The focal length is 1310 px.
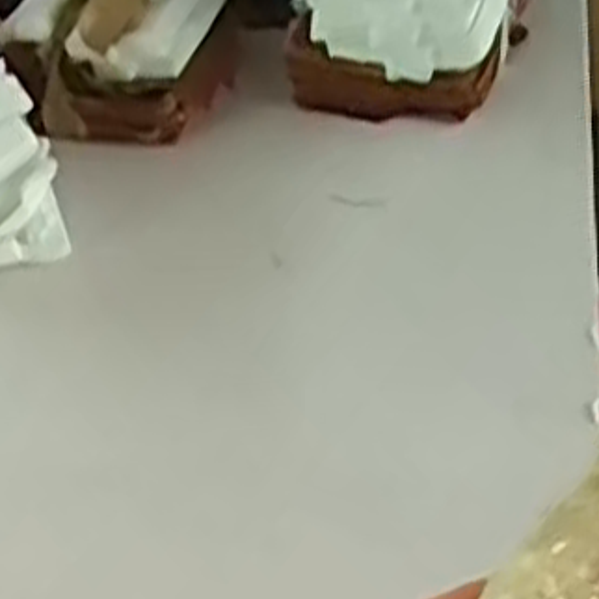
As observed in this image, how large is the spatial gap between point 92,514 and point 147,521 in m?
0.027

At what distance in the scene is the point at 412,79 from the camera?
868 mm

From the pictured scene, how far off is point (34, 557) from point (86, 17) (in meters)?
0.400

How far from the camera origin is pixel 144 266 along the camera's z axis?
0.813m

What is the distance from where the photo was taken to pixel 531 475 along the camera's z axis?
0.628m

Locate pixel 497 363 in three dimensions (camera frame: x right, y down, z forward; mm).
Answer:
(99, 32, 658)

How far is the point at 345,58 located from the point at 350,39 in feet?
0.052

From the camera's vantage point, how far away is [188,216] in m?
0.837

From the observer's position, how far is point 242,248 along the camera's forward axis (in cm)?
81.8

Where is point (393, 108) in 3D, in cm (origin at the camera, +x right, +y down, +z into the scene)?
(6.2, -12.5, 88.9)

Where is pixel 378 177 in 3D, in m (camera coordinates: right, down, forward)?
(0.050, -0.076, 0.837)

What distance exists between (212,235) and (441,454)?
25.7 cm

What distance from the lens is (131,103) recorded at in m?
0.877

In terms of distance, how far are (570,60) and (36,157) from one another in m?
0.363

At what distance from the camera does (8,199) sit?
79.0 centimetres

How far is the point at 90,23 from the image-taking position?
34.58 inches

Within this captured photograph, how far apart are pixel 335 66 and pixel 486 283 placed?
10.16 inches

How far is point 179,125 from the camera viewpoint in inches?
34.65
